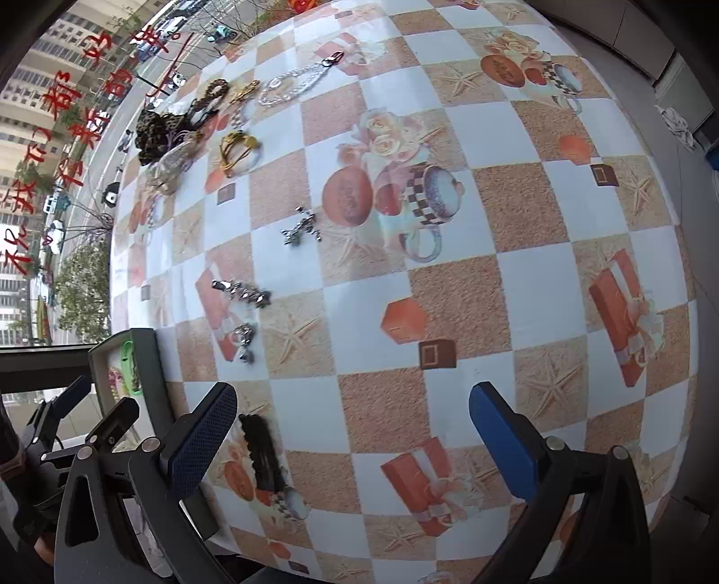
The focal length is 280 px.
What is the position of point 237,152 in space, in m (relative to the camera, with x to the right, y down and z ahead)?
(-0.125, -0.169, 0.249)

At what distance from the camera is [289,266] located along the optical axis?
22.0 cm

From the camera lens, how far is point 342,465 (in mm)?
202

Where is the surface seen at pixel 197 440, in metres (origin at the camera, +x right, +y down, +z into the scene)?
(-0.048, 0.042, 0.069)

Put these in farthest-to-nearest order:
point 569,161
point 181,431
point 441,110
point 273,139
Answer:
point 273,139
point 441,110
point 569,161
point 181,431

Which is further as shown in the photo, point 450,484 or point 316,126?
point 316,126

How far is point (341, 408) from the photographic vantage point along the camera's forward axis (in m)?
0.203

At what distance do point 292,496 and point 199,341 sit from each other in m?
0.182

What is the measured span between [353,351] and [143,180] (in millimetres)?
431

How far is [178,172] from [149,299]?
0.174m

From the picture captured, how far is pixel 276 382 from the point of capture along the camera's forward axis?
0.223 metres

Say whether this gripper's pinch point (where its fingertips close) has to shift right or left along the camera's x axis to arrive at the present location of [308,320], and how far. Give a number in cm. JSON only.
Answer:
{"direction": "left", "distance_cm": 3.6}

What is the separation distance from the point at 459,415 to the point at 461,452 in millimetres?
31

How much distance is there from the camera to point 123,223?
0.328 m

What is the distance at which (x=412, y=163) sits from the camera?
0.189 meters

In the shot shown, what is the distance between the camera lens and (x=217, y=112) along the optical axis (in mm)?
269

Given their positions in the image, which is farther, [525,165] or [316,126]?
[316,126]

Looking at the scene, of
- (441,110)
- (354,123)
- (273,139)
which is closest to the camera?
(441,110)

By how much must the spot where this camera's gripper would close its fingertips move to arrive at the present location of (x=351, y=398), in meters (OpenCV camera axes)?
(-0.002, 0.033, 0.071)

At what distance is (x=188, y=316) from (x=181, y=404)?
0.353ft

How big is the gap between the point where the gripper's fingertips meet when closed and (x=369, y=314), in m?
0.076

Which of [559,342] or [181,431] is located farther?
[559,342]

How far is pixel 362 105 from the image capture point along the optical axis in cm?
20.4

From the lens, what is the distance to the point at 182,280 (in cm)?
26.6

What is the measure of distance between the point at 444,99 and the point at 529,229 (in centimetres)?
13.3

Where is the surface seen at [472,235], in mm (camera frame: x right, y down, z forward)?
(83, -49, 175)

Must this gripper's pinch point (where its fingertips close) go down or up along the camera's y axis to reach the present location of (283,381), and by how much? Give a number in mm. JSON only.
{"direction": "down", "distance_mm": 26}
